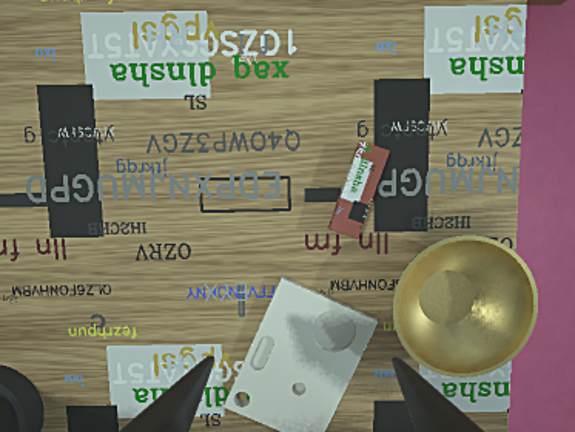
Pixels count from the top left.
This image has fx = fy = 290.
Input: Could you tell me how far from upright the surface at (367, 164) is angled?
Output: about 90 degrees
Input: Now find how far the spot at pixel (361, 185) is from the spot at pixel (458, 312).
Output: about 14.1cm
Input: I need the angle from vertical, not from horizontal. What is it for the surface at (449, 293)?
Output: about 90 degrees
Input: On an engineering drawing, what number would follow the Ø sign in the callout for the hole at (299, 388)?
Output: about 1.2cm
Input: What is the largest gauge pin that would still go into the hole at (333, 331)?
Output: about 3.8cm
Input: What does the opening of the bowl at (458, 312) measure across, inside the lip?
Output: about 10.6cm
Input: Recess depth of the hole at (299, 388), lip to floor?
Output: about 0.6cm
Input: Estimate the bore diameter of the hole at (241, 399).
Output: about 1.4cm
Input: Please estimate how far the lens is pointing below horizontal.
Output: about 86 degrees
